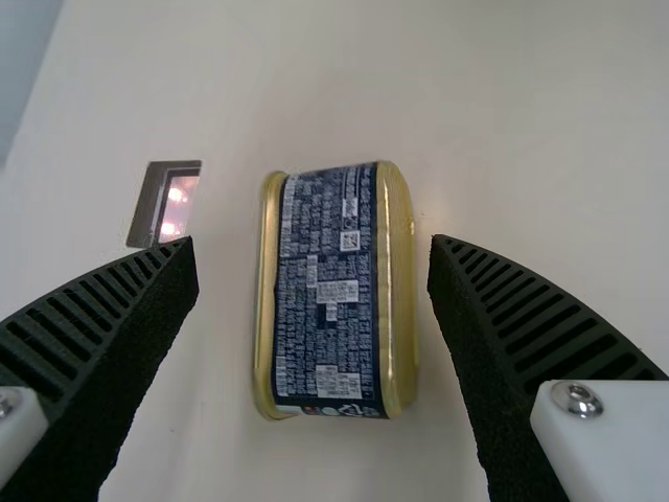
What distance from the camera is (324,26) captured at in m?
0.27

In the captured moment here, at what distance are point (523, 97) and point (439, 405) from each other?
15.8 centimetres

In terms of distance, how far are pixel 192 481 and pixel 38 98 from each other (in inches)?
14.02

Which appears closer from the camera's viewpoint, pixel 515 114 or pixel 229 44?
pixel 515 114

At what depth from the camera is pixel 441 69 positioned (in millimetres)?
228

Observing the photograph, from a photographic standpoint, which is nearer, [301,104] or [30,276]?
[301,104]

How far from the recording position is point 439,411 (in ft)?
0.60

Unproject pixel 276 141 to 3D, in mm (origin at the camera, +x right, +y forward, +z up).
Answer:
(-37, 257, 65)

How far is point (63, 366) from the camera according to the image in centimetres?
8.0

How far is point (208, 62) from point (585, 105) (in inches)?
9.70

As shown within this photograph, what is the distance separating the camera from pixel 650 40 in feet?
0.63

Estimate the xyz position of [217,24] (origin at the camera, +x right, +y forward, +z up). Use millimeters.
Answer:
(-87, 303, 165)

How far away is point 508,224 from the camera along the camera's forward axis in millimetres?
194

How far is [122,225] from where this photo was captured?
0.938ft

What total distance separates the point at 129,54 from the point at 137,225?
0.510ft

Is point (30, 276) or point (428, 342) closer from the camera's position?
point (428, 342)

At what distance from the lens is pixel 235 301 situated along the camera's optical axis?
237mm

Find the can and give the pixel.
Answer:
(326,297)
